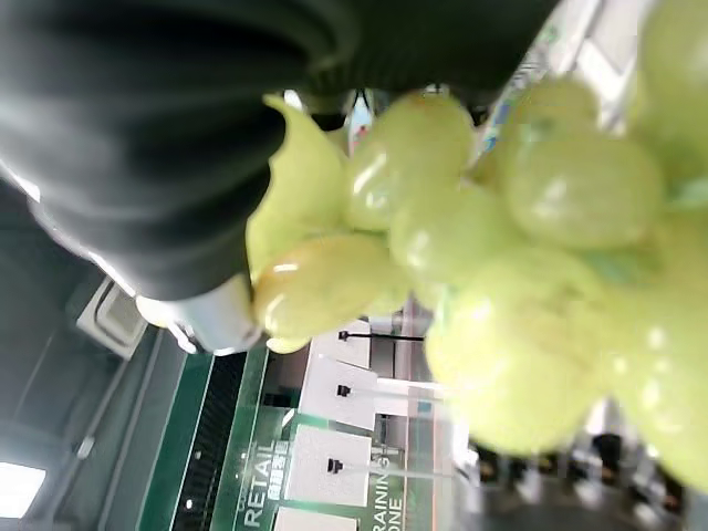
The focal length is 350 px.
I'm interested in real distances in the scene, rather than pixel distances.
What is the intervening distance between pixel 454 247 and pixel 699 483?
6.3cm

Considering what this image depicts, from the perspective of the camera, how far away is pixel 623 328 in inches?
2.66

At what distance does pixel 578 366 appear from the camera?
0.071 m

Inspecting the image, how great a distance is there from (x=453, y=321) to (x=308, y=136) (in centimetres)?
6.3

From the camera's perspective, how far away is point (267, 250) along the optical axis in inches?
4.26

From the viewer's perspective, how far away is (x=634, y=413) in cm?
6.8

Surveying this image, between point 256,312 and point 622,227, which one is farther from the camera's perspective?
point 256,312

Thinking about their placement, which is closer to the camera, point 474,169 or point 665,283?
point 665,283

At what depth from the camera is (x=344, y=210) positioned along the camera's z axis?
0.329 ft

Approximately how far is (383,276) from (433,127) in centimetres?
3.9

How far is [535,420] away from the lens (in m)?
0.080

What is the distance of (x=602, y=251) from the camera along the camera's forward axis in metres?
0.071

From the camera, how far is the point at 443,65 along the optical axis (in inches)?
2.73

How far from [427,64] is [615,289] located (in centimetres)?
5.8

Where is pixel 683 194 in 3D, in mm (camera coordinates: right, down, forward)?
(66, -17, 66)

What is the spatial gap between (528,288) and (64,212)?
0.085m

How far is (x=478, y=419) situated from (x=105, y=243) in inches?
3.38

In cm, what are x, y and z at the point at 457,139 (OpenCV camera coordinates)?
(2.7, -3.2, 7.8)

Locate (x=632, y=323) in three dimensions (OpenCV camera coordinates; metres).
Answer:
(0.056, 0.008, 0.066)

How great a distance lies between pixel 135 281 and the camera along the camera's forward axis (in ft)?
0.230
